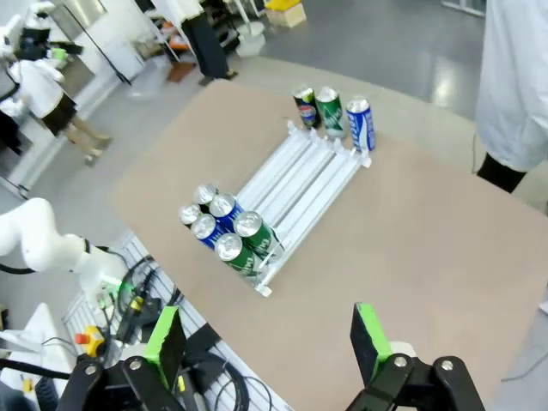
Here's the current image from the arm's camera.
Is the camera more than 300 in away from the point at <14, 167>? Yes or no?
no
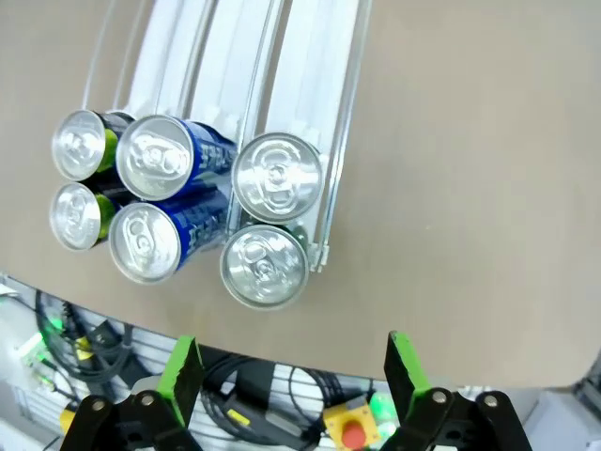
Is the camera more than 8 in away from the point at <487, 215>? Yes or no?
yes
